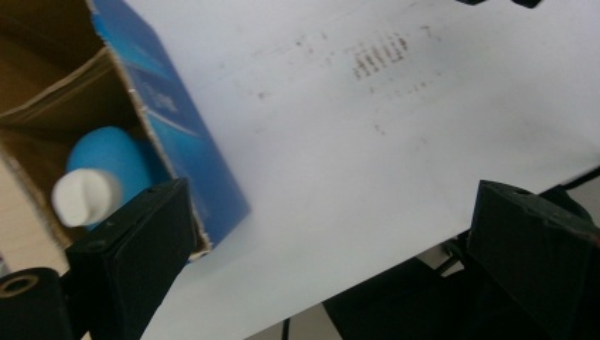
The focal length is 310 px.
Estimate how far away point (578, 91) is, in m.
0.371
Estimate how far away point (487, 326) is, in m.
0.423
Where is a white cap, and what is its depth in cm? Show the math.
Position in the image: (87, 193)
Opposite edges: (87, 169), (87, 224)
Apparent span = 224 - 169 = 55 px
Actual span ~ 3.1 cm
Distance = focal length * actual span / apparent span = 310 * 3.1 / 55 = 17.5 cm
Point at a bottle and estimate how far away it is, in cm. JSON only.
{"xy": [115, 166], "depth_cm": 19.7}
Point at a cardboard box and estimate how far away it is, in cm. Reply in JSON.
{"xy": [79, 85], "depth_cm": 21.9}
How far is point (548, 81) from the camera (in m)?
0.370
